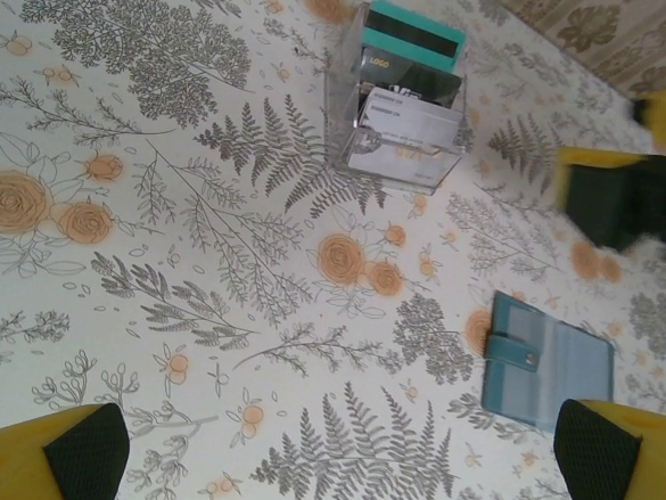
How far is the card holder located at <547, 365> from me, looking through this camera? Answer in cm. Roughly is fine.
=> 39
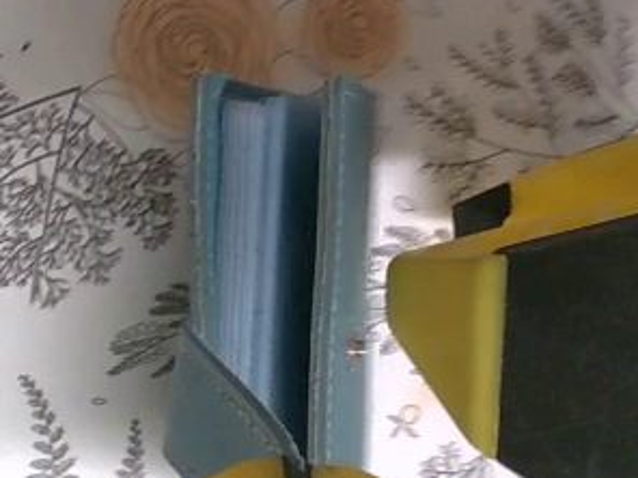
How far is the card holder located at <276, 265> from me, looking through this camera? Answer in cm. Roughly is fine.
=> 14
